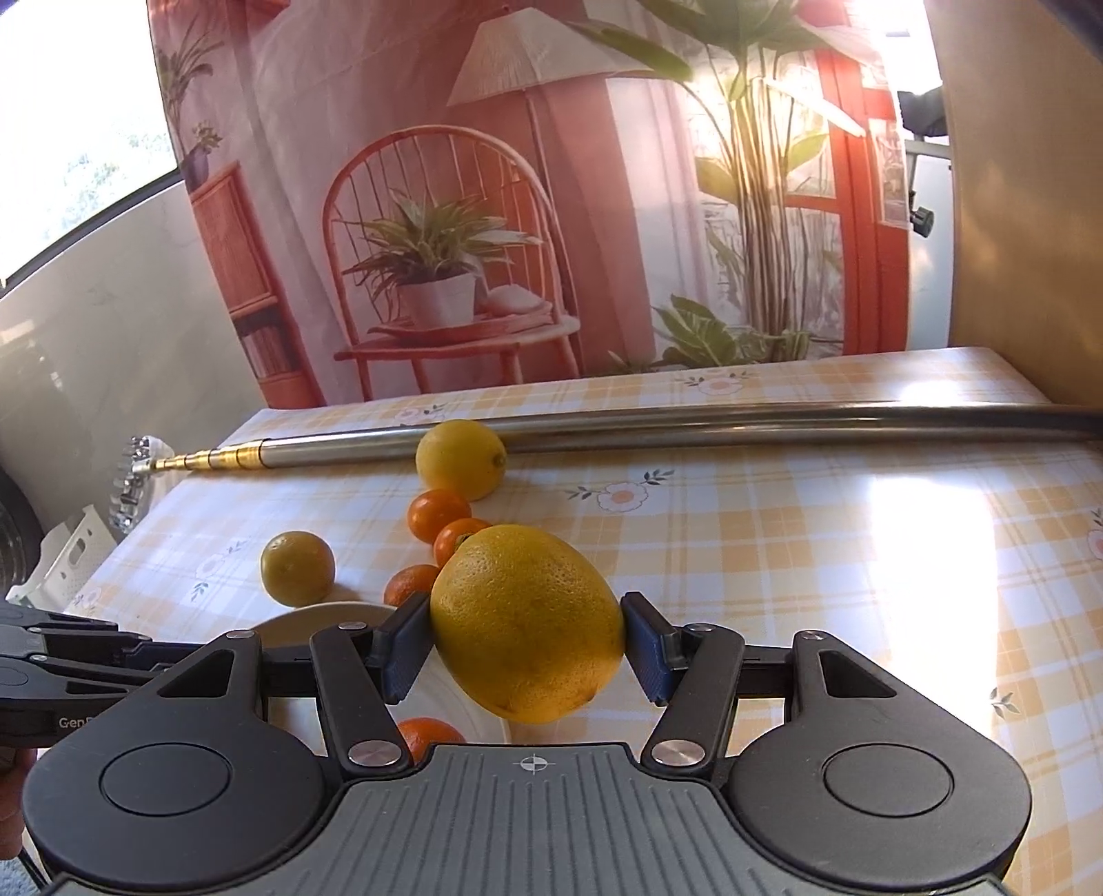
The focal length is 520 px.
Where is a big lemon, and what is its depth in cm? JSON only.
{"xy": [526, 620], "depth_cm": 10.4}
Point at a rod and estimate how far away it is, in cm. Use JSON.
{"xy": [882, 421], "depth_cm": 28.0}
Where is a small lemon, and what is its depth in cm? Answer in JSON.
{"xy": [296, 561], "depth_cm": 27.6}
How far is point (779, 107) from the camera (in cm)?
45.5
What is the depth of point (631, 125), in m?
0.540
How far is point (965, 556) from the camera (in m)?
0.198
